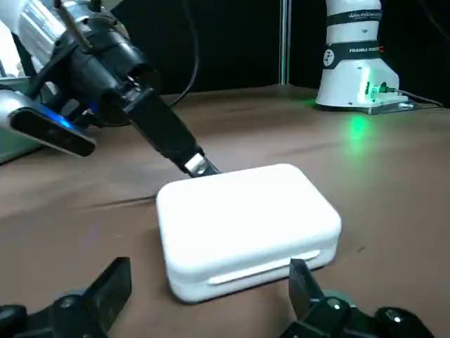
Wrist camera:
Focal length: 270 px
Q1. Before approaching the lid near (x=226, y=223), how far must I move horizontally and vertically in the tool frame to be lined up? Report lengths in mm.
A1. 8 millimetres right, then 20 millimetres up

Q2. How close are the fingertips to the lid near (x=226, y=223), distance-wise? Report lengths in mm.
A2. 23 millimetres

